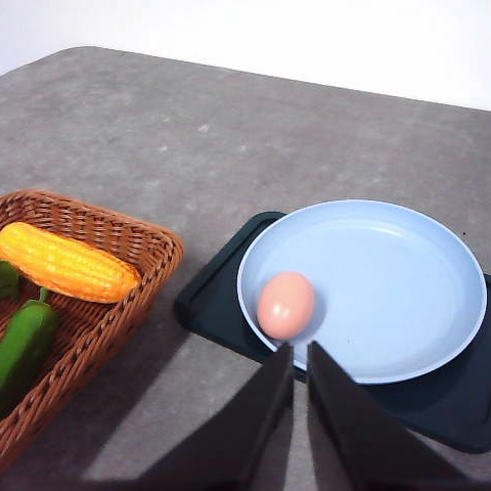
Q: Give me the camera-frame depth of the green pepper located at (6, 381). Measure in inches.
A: Roughly 11.9 in from the viewpoint.
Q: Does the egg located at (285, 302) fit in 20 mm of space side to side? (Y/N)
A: N
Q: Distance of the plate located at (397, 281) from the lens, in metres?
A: Approximately 0.402 m.
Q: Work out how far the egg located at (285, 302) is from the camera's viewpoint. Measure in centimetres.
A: Roughly 34.4 cm.
